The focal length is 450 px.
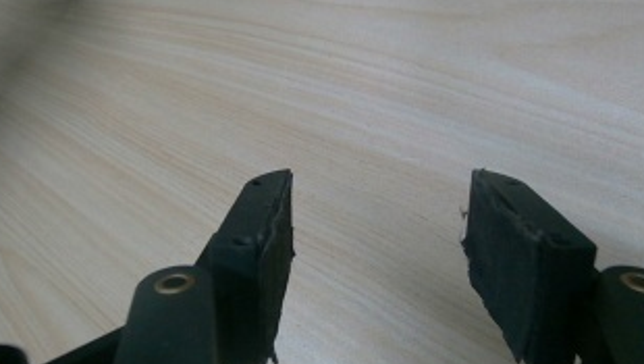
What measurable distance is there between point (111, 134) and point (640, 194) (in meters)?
0.236

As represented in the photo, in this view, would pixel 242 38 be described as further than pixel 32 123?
No

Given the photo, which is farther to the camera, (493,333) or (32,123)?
(32,123)

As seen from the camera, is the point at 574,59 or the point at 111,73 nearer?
the point at 574,59

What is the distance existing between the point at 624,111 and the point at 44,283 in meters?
0.252

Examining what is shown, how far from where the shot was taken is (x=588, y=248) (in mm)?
67

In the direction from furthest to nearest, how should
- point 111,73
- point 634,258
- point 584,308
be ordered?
1. point 111,73
2. point 634,258
3. point 584,308

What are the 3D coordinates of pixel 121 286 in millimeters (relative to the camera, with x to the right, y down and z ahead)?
(-86, 45, 199)

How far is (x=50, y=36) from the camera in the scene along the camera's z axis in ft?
1.007

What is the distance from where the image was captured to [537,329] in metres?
0.072

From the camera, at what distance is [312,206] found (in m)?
0.174

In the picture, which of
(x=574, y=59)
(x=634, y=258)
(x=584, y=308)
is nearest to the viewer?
(x=584, y=308)

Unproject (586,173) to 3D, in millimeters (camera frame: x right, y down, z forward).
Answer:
(83, -3, 138)

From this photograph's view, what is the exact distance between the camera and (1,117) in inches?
11.57

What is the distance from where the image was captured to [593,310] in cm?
6.5

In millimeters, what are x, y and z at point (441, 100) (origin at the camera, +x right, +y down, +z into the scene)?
(45, -31, 168)

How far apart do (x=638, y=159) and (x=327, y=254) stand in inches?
4.14

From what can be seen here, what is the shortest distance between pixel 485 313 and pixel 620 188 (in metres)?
0.056

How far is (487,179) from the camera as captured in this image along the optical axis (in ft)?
0.307

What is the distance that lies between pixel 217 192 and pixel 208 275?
0.128 meters

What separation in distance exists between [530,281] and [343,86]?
13.3cm

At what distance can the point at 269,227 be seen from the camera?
0.260 ft

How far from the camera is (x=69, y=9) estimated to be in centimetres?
31.1
